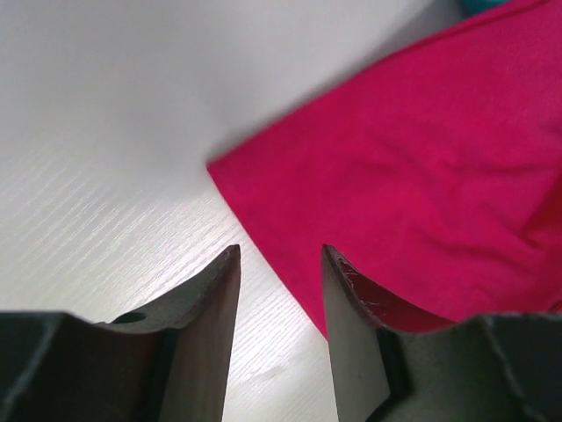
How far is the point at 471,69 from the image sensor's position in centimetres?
20.4

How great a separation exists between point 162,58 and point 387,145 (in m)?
0.133

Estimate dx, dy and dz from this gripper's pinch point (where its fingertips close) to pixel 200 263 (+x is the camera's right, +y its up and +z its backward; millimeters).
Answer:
(-45, -11, -35)

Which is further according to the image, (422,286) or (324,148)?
(422,286)

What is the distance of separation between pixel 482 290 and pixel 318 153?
0.189 m

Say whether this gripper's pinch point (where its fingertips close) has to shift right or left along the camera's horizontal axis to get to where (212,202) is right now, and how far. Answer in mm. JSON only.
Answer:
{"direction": "left", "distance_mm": 36}

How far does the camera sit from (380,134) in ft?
0.656

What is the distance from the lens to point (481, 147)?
8.91 inches

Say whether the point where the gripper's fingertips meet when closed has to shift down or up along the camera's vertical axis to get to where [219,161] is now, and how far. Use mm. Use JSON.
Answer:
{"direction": "up", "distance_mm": 43}

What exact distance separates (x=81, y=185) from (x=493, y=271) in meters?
0.292

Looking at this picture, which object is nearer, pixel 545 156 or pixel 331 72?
pixel 331 72

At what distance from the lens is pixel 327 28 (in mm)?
167

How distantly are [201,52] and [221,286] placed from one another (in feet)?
0.353

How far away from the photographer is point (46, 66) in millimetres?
133

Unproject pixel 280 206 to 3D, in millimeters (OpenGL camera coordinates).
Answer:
(-3, 3, -193)

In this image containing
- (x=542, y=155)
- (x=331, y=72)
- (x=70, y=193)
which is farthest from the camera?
(x=542, y=155)

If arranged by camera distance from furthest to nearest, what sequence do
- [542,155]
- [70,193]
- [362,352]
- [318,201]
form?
[542,155]
[318,201]
[70,193]
[362,352]

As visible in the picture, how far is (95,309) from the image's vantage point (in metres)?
0.171

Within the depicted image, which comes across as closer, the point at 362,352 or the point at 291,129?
the point at 362,352

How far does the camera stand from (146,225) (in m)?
0.167

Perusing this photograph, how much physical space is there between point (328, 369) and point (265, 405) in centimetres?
5.2

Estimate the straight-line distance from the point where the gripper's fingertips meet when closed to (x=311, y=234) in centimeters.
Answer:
5.9

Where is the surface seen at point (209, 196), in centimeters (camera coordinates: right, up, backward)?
(-3.9, 0.8, -17.4)

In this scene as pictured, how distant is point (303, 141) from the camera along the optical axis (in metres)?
0.186

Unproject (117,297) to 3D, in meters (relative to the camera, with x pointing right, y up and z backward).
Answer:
(-0.088, -0.045, -0.173)

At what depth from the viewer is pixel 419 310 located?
7.9cm

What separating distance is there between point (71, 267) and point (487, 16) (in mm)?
263
